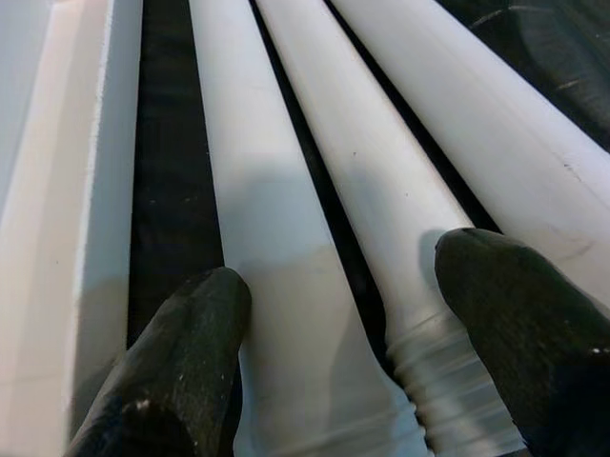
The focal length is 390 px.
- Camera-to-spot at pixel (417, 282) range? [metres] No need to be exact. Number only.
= 0.10
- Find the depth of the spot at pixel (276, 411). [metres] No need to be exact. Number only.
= 0.09
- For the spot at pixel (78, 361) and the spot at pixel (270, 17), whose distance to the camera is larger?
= spot at pixel (270, 17)
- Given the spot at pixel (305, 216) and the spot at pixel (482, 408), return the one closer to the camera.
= spot at pixel (482, 408)
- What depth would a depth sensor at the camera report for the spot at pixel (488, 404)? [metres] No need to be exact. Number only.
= 0.08
